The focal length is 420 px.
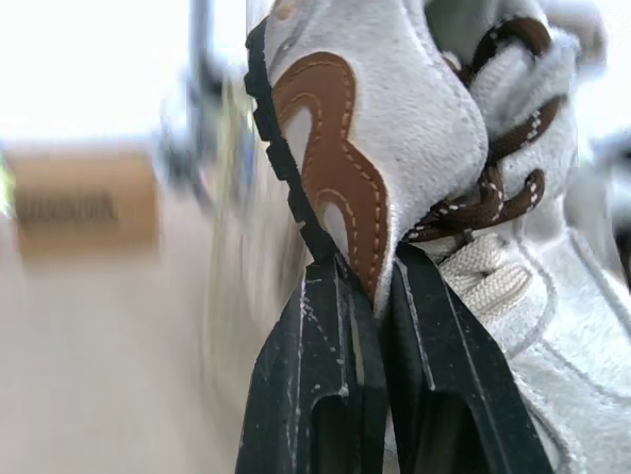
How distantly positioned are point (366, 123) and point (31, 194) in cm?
37.6

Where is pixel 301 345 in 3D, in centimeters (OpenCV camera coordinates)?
(-0.2, 1.6, 6.3)

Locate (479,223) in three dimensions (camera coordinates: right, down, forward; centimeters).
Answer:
(3.4, -0.3, 8.7)

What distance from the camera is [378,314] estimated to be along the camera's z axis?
0.241 feet

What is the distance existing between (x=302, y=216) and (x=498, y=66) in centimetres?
5.4

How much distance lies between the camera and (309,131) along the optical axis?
91 mm

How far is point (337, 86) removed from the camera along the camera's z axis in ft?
0.285

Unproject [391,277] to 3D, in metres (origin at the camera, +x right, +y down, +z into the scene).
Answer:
(0.013, 0.007, 0.073)

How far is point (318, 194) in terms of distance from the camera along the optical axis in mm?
86

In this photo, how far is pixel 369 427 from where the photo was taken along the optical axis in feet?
0.200

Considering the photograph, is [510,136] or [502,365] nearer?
[502,365]

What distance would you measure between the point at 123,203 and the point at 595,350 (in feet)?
1.225

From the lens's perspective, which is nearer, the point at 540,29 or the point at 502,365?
the point at 502,365

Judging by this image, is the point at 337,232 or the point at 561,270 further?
the point at 561,270

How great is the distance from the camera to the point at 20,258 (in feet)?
1.225

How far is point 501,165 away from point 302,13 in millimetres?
58

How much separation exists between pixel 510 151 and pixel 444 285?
0.038 meters

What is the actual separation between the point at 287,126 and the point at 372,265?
4.3 centimetres

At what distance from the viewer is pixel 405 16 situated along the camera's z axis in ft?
0.269

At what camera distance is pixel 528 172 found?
0.293ft

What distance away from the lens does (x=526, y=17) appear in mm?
89
